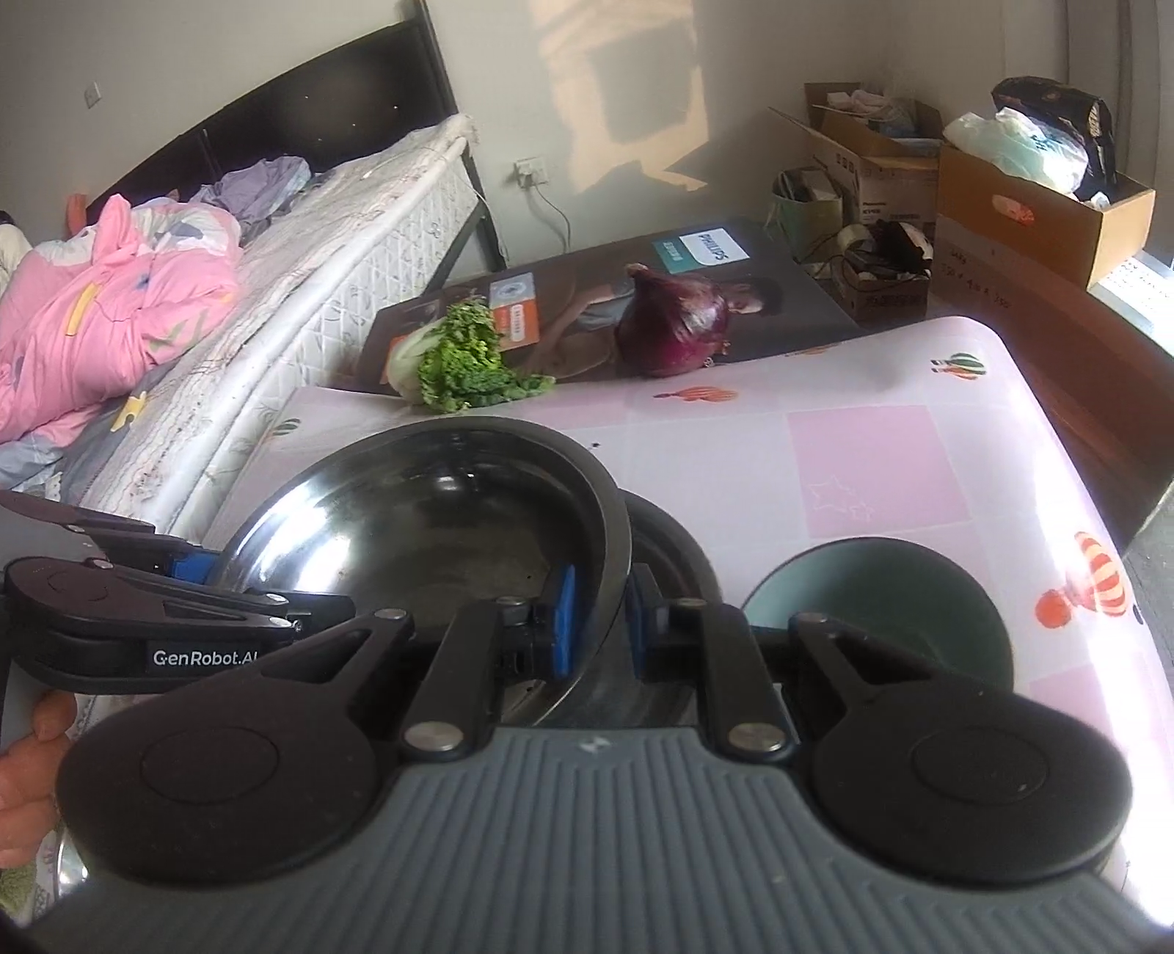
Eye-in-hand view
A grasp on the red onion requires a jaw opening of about 86 millimeters.
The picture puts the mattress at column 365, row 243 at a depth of 830 millimeters.
